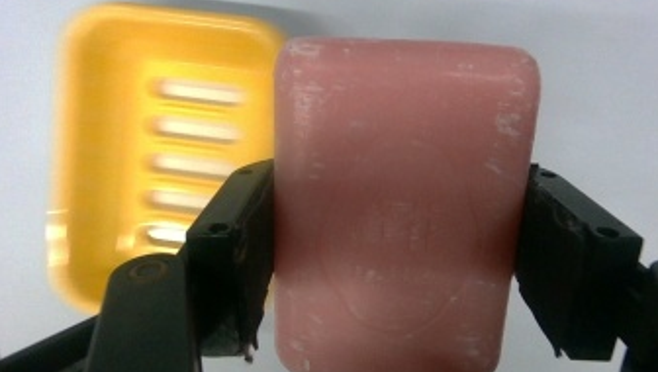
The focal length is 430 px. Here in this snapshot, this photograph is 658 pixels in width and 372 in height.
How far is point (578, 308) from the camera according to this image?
6.7cm

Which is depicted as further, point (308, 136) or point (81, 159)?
point (81, 159)

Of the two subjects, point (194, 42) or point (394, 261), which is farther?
point (194, 42)

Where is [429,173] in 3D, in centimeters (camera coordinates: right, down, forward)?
(1.8, -0.2, 7.5)

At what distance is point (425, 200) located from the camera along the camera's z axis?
76mm

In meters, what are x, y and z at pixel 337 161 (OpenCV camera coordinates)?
(0.002, -0.004, 0.076)

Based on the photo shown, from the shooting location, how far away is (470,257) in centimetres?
7.9

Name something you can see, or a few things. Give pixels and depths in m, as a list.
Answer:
- yellow slotted soap dish (157, 165): 0.200 m

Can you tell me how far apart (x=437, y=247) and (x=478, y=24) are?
15.2 centimetres

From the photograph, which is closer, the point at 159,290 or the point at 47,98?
the point at 159,290

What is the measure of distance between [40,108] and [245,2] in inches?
4.45

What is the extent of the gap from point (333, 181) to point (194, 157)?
13.8 centimetres

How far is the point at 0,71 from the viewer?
0.209 m

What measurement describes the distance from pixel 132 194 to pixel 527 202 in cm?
17.7

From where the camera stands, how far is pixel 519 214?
79 mm

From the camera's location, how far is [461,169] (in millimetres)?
75

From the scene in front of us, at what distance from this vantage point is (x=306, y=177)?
0.257ft

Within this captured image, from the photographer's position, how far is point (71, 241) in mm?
186
